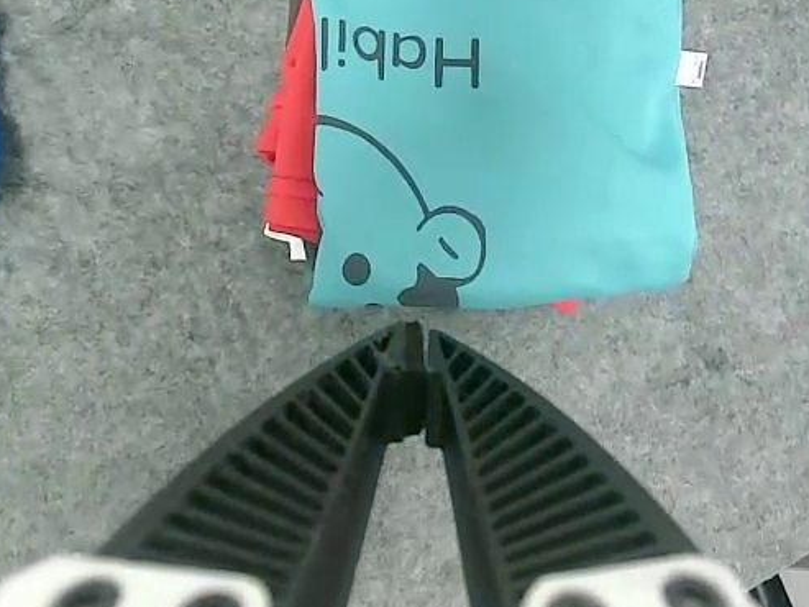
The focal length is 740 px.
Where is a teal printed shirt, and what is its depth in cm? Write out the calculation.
Position in the image: (499, 77)
Opposite edges: (319, 74), (675, 72)
Apparent size = √((675 − 319)² + (74 − 72)²) = 356 px
Physical size ≈ 13.7 cm
Depth = focal length × physical size / apparent size = 740 × 13.7 / 356 = 28.5 cm
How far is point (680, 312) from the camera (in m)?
0.358
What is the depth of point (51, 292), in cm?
28.7
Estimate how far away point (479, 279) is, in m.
0.266
